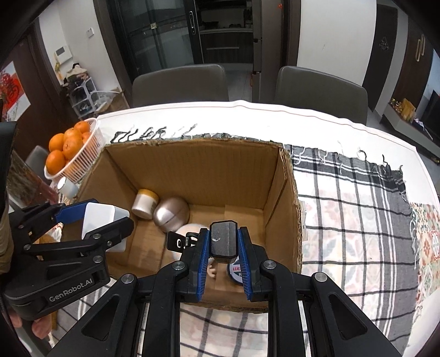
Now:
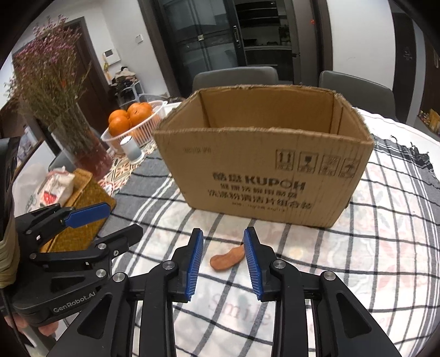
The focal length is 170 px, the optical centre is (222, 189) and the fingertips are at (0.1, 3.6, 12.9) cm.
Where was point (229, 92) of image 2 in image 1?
[136, 148]
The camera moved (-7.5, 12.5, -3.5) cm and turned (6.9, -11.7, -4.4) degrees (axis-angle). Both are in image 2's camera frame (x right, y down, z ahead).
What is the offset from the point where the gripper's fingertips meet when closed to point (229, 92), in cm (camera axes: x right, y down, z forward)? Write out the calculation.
In image 1: (136, 148)
Lens distortion: too large to triangulate
Depth by eye: about 24.5 cm
Right of the camera: about 1.1 cm
Down from the camera: about -15.8 cm
From the fingertips = (right, down, depth) - fingertips = (1.1, -15.8, 24.5) - (0.1, 3.6, 12.9) = (1.0, -19.4, 11.6) cm
Between the fingers? no
